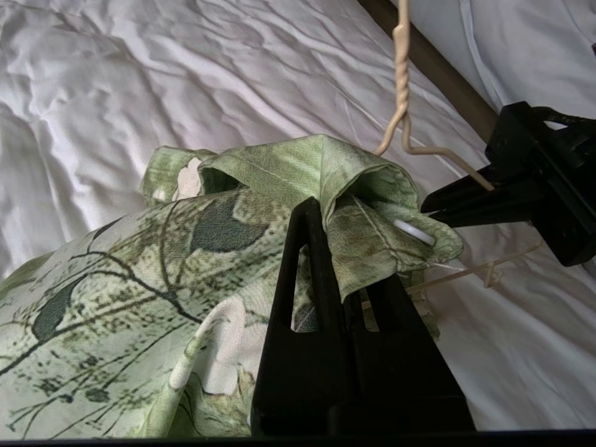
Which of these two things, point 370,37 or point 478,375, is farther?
point 370,37

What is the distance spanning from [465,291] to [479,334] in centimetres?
4.9

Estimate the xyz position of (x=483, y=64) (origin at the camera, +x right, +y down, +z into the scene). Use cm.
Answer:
(51.1, -43.8, 111.6)

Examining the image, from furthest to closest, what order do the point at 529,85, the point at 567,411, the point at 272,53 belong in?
the point at 529,85 → the point at 272,53 → the point at 567,411

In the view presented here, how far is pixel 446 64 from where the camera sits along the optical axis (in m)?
1.28

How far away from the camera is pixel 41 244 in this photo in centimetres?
33.8

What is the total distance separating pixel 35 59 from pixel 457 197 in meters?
0.47

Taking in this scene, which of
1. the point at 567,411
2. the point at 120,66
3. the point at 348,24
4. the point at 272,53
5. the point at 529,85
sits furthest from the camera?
the point at 529,85

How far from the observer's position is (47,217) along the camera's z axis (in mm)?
353

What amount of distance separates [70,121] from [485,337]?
0.50 metres

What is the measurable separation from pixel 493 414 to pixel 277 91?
0.44 metres

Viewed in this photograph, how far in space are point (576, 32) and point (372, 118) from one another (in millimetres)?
710

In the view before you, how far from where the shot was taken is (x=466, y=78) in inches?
47.47

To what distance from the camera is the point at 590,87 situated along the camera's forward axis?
0.92 metres

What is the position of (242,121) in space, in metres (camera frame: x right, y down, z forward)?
(-0.068, -0.123, 0.486)

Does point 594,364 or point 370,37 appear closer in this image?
point 594,364

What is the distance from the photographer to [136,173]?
0.41 metres

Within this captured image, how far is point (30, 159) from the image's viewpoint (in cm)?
38.2

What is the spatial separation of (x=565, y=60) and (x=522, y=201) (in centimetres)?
90.9

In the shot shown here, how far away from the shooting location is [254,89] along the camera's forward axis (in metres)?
0.53

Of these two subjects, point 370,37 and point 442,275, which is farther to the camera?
point 370,37

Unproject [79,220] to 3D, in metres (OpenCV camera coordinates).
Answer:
(-0.201, -0.003, 0.361)

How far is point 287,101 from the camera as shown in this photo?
52.9 cm
